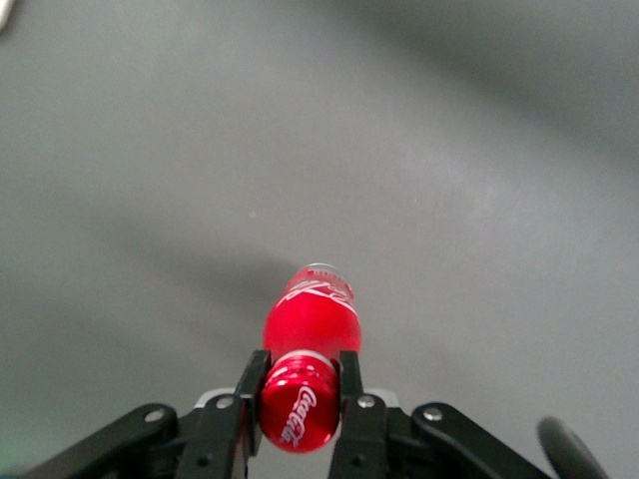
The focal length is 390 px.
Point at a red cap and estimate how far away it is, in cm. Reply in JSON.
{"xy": [301, 391], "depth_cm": 10.5}
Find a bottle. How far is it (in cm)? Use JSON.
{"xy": [312, 324], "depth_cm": 14.4}
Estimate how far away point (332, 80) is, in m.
0.444
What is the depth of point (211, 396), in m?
0.114
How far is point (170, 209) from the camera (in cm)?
47.1
